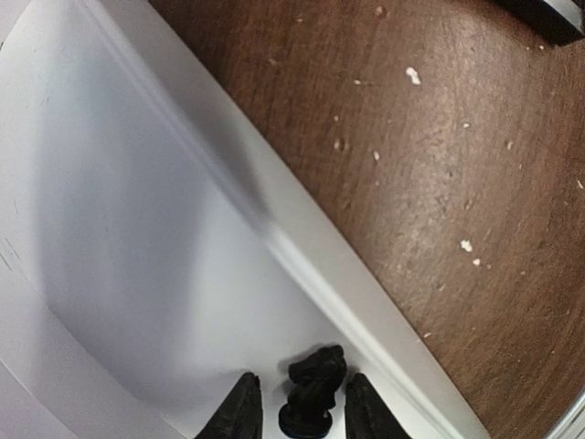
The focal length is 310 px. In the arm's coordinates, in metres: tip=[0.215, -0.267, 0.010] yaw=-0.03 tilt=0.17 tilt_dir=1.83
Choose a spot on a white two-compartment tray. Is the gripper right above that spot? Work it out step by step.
White two-compartment tray: at (171, 264)
Spot straight below the gripper: (304, 387)
Offset right in the image ≈ -0.037 m
Offset up in the image ≈ 0.044 m
Image right, in the arm's axes = (cos(yaw), sin(yaw)) = (cos(-0.03), sin(-0.03)) = (1.000, -0.030)
Image up, in the arm's axes = (-sin(yaw), cos(yaw)) = (0.030, 1.000)
Move = offset right · image right + offset up · image up = -0.037 · (1.000, -0.030) + 0.044 · (0.030, 1.000) = (-0.036, 0.045) m
New position = tip + move = (0.215, -0.267) + (-0.036, 0.045) = (0.179, -0.222) m
Distance to move = √((-0.036)² + 0.045²) = 0.058 m
Lined up (within 0.02 m)? 0.058 ≥ 0.02, so no
